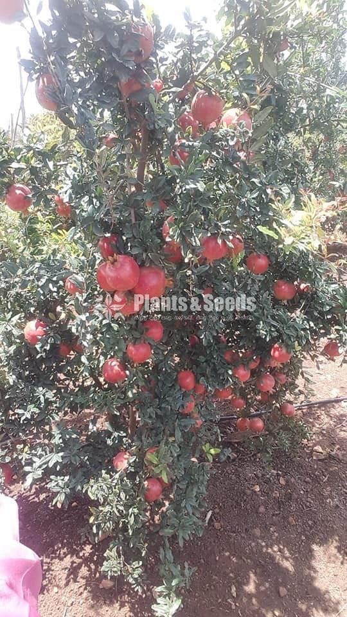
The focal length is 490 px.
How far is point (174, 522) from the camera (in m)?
1.418
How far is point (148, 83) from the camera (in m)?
1.008
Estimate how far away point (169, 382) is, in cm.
142.4
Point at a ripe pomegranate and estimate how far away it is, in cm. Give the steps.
Position in the image: (118, 274)
Opposite edges: (97, 280), (139, 268)
Size in the image = sqrt((139 - 97)**2 + (280 - 268)**2) = 44 px
Physical size ~ 9.3 cm
Depth = focal length * physical size / size in the image = 490 * 9.3 / 44 = 103.6 cm
